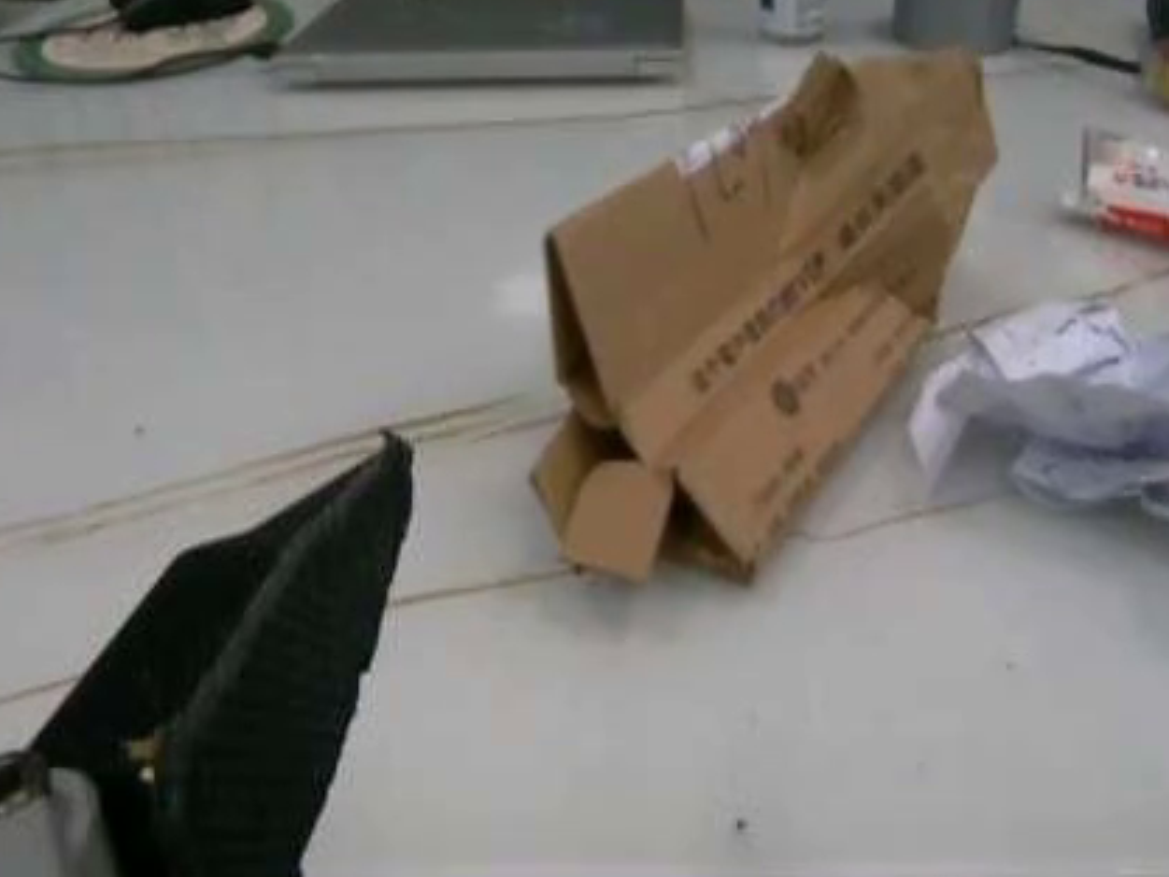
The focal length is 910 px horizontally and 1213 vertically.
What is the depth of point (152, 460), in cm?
36.6
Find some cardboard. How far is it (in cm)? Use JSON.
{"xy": [744, 298], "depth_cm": 36.6}
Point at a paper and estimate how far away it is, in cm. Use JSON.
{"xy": [1103, 413], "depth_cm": 31.5}
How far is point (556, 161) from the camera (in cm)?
58.0
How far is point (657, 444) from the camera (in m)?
0.32
